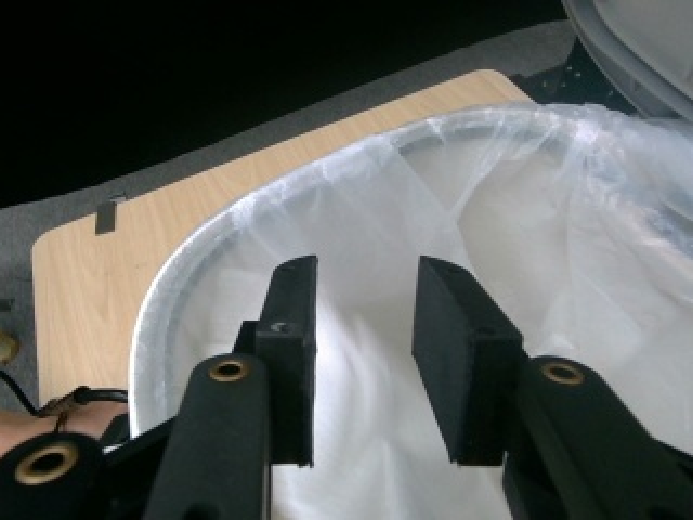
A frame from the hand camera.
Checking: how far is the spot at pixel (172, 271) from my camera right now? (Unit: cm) Depth: 16.8 cm.
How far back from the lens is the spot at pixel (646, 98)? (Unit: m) Maybe 0.179 m.
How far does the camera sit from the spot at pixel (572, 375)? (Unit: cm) 7.1 cm.
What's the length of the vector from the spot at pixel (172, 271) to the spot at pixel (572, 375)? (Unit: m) Close to 0.138 m.
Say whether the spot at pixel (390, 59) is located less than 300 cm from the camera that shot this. Yes.
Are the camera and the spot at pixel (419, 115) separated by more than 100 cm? No.
